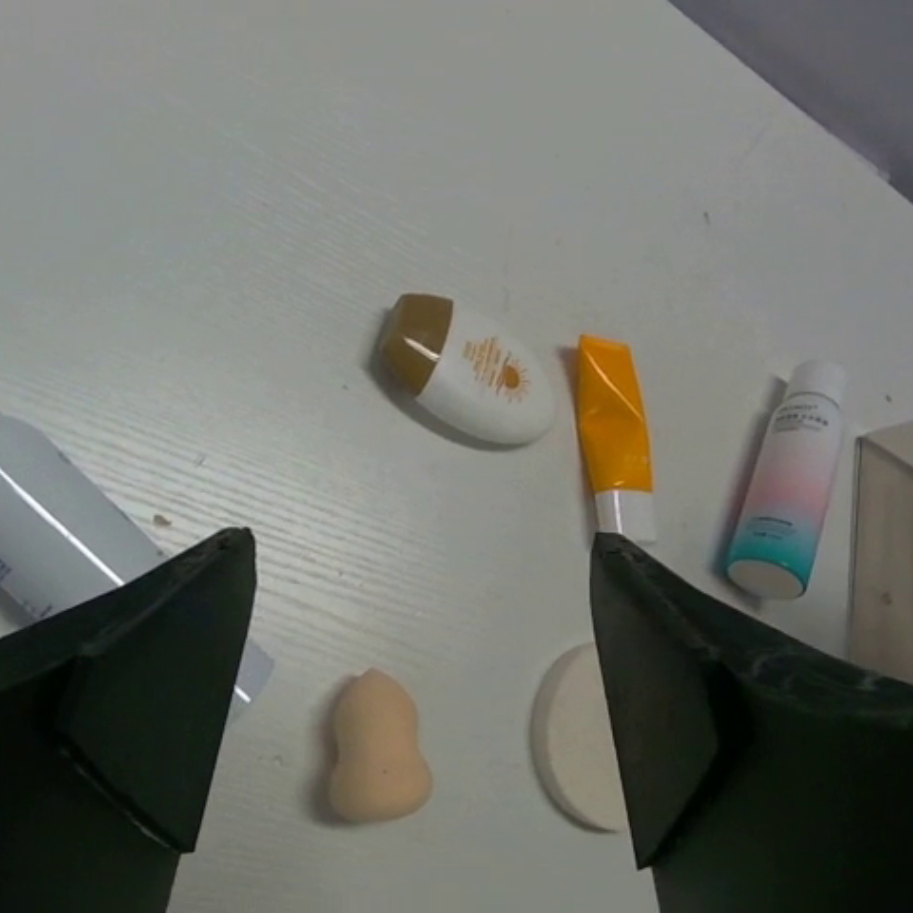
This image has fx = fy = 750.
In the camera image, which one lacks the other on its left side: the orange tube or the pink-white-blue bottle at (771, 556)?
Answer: the orange tube
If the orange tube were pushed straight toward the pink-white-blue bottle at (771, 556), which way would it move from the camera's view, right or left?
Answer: right
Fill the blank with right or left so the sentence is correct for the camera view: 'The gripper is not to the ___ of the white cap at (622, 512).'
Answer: right
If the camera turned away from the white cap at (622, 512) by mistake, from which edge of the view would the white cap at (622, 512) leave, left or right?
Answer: right
